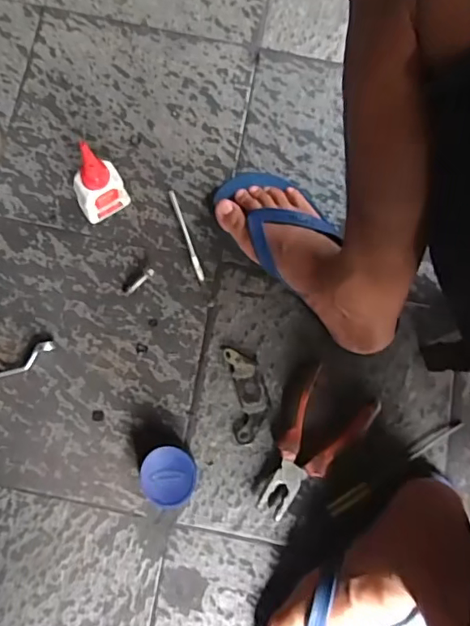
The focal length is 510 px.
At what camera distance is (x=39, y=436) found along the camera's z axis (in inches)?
23.18

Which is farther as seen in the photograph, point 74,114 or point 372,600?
point 74,114

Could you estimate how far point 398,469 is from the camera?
2.128 feet

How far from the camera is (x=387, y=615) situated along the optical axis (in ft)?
1.880

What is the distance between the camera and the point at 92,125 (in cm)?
61.7

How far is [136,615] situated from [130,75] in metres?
0.641

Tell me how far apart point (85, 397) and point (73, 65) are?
16.91 inches

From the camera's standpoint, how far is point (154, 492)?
22.12 inches

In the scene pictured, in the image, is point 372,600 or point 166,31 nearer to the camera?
point 372,600

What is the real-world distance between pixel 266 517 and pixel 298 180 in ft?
1.307

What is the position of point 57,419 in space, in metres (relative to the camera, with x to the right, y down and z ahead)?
(-0.209, 0.119, 0.592)

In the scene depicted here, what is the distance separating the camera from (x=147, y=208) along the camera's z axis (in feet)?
2.039

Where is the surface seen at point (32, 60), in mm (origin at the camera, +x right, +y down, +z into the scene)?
(-271, -340, 611)

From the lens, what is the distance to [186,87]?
25.08 inches

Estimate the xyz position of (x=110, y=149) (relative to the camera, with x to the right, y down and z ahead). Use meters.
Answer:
(-0.161, -0.213, 0.618)

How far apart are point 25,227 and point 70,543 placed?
36.6cm

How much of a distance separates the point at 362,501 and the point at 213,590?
19.0cm

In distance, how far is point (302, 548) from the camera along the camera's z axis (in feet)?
2.025

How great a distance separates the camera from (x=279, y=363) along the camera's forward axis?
2.079ft

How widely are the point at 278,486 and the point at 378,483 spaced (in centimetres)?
11.6

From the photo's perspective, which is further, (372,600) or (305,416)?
(305,416)
